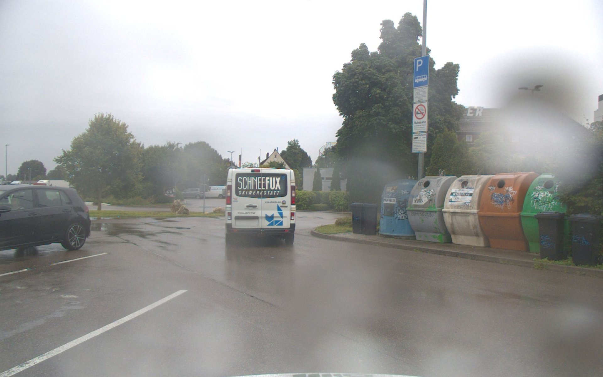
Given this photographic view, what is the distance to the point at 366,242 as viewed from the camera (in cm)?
1390

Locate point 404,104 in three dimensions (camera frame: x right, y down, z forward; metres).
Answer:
(3.37, -2.65, 17.34)

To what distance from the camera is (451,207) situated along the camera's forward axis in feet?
41.4

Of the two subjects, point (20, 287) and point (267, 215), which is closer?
point (20, 287)

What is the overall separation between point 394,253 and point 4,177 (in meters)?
45.8

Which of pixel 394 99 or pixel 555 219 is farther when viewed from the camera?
pixel 394 99

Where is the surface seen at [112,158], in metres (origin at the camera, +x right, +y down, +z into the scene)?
(-11.18, -1.49, 29.21)

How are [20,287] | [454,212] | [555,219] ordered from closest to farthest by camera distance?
[20,287] → [555,219] → [454,212]

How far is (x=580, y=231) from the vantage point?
928cm

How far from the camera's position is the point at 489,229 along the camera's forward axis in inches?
469

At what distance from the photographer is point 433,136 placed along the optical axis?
1818 centimetres

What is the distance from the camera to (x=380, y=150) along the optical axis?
17831 millimetres

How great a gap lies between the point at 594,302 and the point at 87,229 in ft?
35.0

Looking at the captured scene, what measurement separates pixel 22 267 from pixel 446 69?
50.7 feet

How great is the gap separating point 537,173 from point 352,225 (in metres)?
6.48

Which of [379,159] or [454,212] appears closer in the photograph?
[454,212]

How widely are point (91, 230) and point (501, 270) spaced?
30.7 feet

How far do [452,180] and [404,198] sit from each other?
1.52 m

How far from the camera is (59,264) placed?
9.85 meters

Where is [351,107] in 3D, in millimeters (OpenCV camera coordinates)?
(1676, -2786, 18949)

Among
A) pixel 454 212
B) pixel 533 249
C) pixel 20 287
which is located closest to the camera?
pixel 20 287

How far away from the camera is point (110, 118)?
2972cm

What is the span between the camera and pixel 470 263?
1030cm
